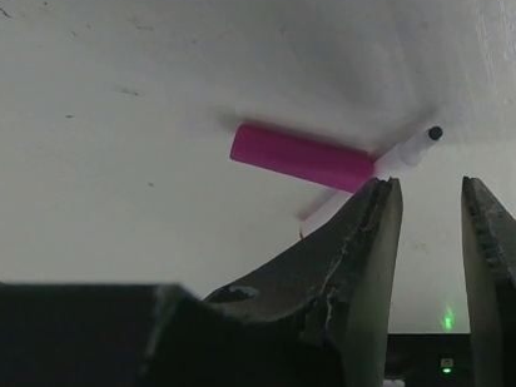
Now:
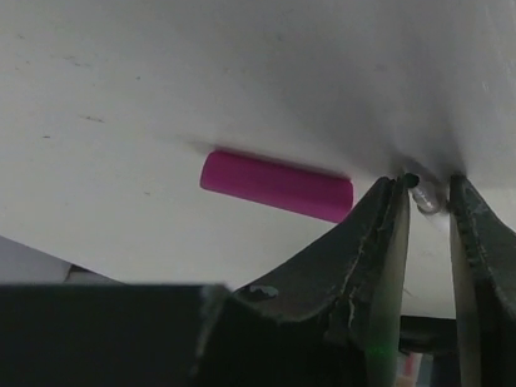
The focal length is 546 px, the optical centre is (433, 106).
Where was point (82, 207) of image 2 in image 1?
[70, 207]
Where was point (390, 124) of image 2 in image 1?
[417, 86]
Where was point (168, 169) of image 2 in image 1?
[185, 150]
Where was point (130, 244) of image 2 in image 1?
[106, 257]
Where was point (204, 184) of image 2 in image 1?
[235, 157]
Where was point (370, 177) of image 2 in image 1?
[385, 149]
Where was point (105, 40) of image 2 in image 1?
[177, 0]
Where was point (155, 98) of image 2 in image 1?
[203, 63]
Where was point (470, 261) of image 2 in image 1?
on the gripper
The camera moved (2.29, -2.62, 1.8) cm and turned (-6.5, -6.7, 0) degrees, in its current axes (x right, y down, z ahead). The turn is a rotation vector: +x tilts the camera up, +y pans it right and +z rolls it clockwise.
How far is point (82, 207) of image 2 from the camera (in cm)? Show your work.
Same point in image 1: (70, 207)
Lens distortion: too large to triangulate
Depth ≈ 22.3 cm
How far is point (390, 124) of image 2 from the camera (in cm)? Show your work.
Same point in image 1: (417, 86)
Lens distortion: small
Corrected for the turn = (417, 86) rotated by (6.5, 6.7, 0) degrees = (481, 23)
Disparity in y = 23 - 124 = -101 px
Pixels from centre = 23 - 106 = -83 px
Depth = (focal length × move down - pixels from centre × move ahead) / disparity = (546 × (-2.62) - (-83) × 1.8) / (-101) = (-1430.52 - (-149.4)) / (-101) = -1281.12 / (-101) = 12.7 cm
